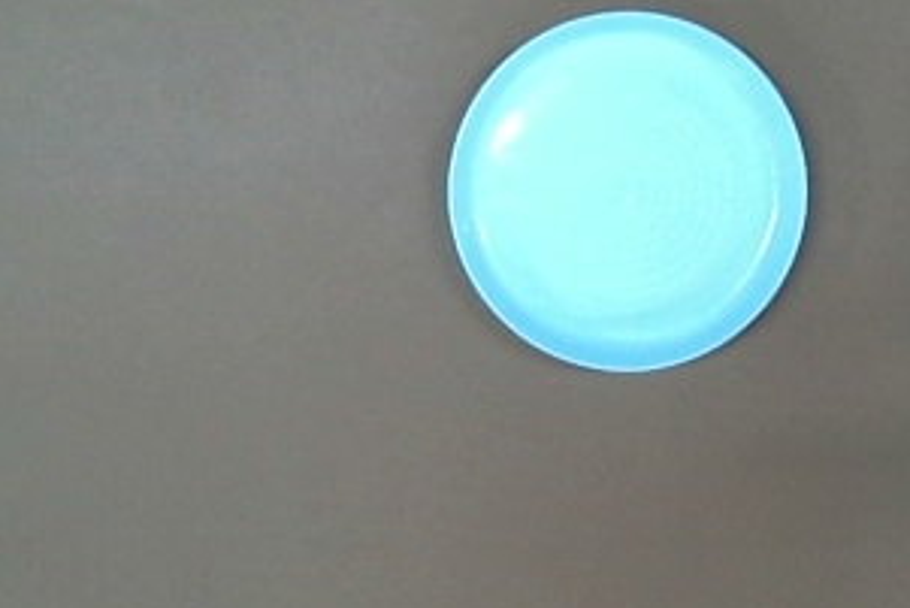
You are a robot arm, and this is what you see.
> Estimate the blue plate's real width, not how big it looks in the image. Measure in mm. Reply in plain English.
I'd put it at 186 millimetres.
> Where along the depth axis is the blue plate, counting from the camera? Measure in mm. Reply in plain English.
Around 618 millimetres.
